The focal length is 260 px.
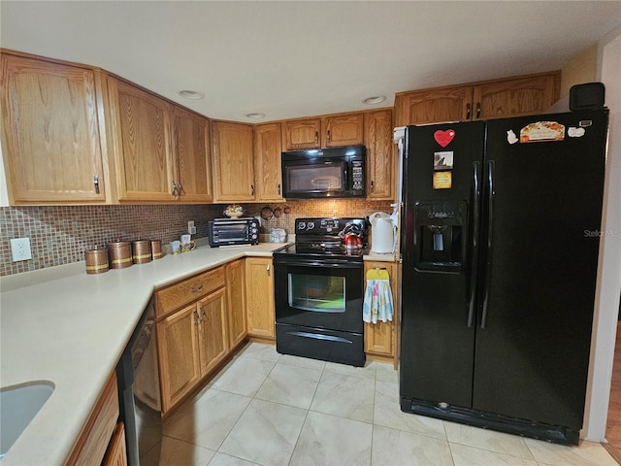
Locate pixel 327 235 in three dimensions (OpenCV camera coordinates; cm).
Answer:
(17, 2, 267)

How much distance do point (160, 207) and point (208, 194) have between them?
41cm

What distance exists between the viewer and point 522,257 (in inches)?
55.0

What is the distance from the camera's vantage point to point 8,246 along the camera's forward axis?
138 cm

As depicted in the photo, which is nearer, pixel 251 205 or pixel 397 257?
pixel 397 257

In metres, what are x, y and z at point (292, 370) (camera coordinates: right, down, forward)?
(-0.14, 1.09, 2.10)

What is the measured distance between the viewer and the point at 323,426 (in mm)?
1570

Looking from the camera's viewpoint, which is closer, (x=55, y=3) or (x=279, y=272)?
(x=55, y=3)

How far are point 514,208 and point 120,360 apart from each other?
188 cm

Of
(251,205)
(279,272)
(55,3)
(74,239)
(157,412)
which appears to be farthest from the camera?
(251,205)

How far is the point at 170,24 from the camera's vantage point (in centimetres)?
118

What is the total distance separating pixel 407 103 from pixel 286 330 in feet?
6.76

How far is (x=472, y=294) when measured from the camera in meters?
1.47

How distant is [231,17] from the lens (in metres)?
1.16

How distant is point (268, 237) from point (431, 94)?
2018mm

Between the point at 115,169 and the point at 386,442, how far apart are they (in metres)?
2.24

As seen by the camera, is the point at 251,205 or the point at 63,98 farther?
the point at 251,205

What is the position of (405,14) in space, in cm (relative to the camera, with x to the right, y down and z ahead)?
(41, -96, 115)

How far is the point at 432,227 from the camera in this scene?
1.54 meters

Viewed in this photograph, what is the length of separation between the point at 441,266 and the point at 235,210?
6.57 feet

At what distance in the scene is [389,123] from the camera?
2295mm

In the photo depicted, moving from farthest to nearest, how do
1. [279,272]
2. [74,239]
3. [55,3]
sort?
1. [279,272]
2. [74,239]
3. [55,3]

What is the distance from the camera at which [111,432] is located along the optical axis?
792 mm
